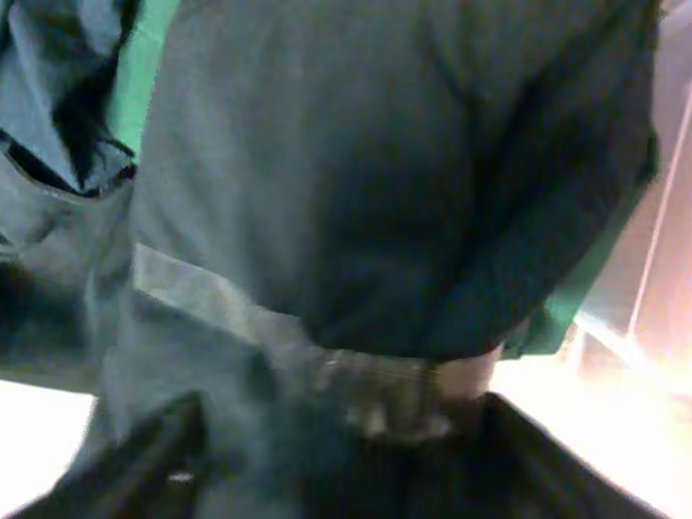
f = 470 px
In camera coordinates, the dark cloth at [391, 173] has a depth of 3.2 inches.
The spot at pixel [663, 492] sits 7.5 inches from the camera.
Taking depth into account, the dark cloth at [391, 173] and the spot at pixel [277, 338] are 1.4 inches apart.
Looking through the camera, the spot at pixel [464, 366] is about 3.2 inches away.
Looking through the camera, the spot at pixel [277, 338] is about 3.4 inches away.
